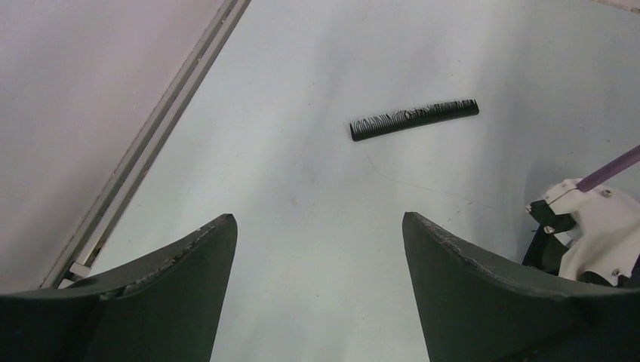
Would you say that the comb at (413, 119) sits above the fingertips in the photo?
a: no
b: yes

b

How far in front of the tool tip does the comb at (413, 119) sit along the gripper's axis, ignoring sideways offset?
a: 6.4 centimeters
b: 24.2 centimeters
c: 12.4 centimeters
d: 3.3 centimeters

b

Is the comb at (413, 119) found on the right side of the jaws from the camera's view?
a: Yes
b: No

a

